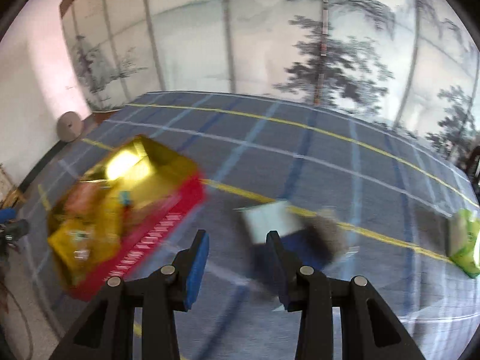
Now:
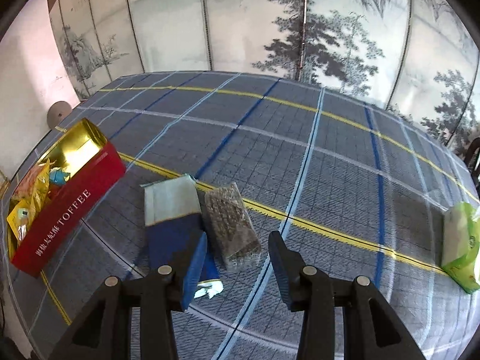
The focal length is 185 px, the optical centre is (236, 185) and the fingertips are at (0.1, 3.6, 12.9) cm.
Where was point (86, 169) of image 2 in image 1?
[174, 193]
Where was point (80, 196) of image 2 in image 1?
[164, 219]
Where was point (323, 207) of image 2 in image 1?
[374, 220]
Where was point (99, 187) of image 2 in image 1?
[185, 210]
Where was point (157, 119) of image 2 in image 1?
[219, 143]
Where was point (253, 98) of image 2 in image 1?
[302, 128]
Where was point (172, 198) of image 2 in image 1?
[278, 220]
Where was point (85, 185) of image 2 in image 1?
[173, 209]
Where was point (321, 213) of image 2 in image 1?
[374, 224]
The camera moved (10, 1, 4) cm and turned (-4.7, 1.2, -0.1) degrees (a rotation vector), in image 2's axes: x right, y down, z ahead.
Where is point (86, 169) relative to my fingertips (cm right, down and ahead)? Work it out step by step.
In image 1: (174, 193)
Lens distortion: too large to triangulate
Depth by eye: about 15.7 cm
Right of the camera: about -16.9 cm
Down from the camera: about -1.8 cm
From the fingertips = (right, down, depth) - fingertips = (-16.9, -1.8, 15.7) - (0.1, 3.6, 12.9) = (-17.0, -5.4, 2.8) cm
Between the fingers? no
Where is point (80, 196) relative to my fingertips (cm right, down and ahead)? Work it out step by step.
In image 1: (164, 219)
Lens distortion: too large to triangulate
Depth by eye: about 16.0 cm
Right of the camera: about -18.4 cm
Down from the camera: about 1.2 cm
From the fingertips = (right, down, depth) - fingertips = (-18.4, 1.2, 16.0) - (0.1, 3.6, 12.9) = (-18.5, -2.4, 3.1) cm
Between the fingers? no
